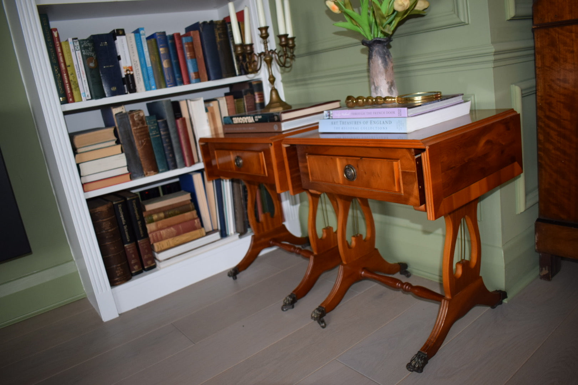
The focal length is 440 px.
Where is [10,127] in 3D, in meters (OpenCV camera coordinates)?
(-1.11, -0.26, 1.77)

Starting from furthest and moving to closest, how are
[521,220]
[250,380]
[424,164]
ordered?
[521,220] → [250,380] → [424,164]

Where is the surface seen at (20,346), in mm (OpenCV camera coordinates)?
(-983, 565, 1631)

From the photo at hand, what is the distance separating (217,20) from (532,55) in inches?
47.7

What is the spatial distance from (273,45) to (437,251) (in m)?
1.10

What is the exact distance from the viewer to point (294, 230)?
218 centimetres

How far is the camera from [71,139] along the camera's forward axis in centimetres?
167

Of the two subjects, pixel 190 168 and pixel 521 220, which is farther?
pixel 190 168

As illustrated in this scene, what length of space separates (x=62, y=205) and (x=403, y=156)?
55.3 inches

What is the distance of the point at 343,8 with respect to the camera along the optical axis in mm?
1299

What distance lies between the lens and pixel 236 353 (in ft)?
4.46

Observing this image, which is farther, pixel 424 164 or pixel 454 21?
pixel 454 21

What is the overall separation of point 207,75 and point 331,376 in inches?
51.0

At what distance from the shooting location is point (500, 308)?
1.36 meters

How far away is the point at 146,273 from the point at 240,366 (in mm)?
707

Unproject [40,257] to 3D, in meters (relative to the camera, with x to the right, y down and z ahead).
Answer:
(-1.06, 0.28, 1.90)

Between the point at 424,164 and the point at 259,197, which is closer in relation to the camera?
the point at 424,164

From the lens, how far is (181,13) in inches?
79.6

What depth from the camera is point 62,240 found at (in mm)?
1945

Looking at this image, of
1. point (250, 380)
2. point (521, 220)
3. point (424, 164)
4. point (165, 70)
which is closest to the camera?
point (424, 164)

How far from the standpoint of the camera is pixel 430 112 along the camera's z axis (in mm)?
1107

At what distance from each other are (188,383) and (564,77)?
1390 millimetres

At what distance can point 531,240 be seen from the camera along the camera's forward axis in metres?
1.50
